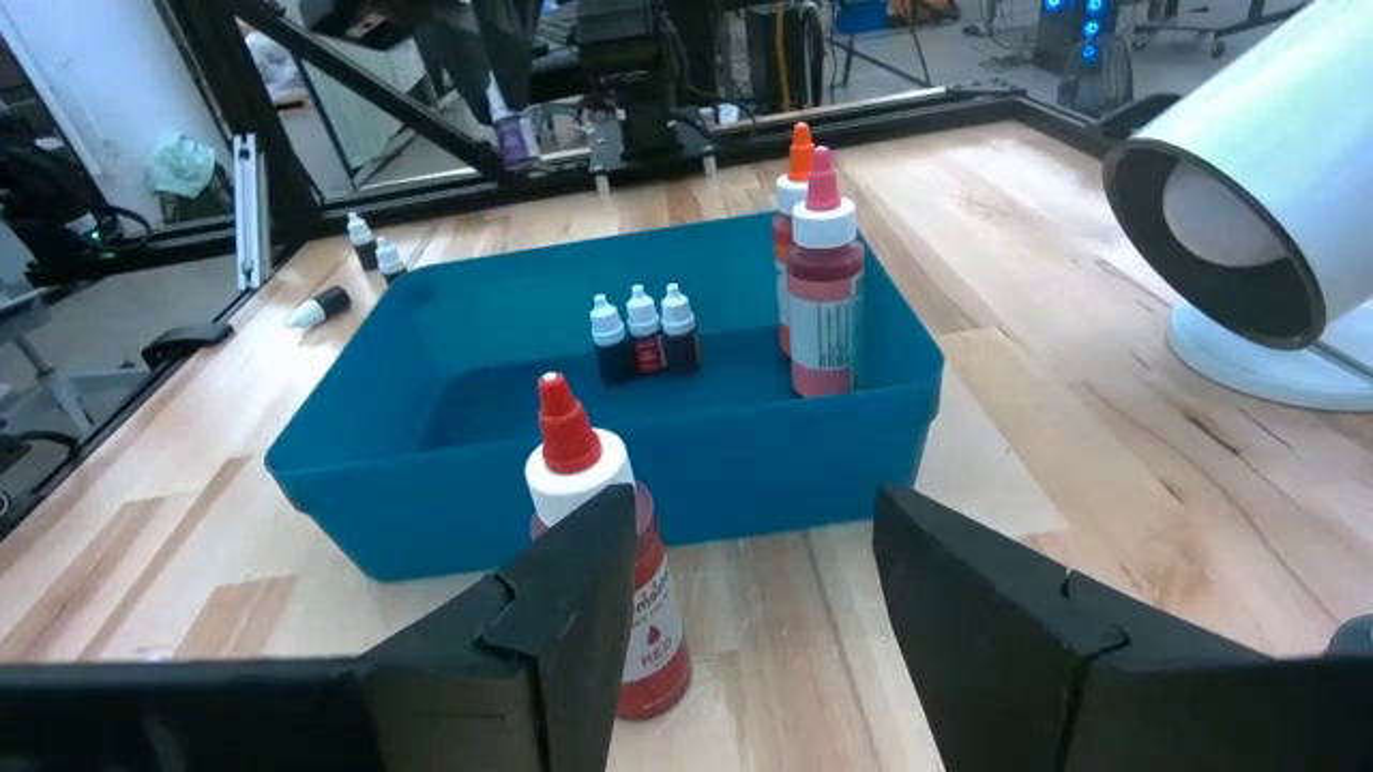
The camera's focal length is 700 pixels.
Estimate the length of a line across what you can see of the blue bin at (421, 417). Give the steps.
Real span ≈ 24.9 cm
Edges: (272, 443), (935, 349)
Span in pixels = √((935 − 272)² + (443 − 349)²) = 670 px
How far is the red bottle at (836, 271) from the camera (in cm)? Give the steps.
Real span ≈ 3.3 cm
Edges: (788, 271), (863, 271)
Span in pixels = 863 − 788 = 75 px
Distance from the camera = focal length × real span ÷ span in pixels = 700 × 3.3 ÷ 75 = 30.8 cm
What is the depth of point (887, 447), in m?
0.252
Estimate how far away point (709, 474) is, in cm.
25.5
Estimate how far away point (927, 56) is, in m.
3.546
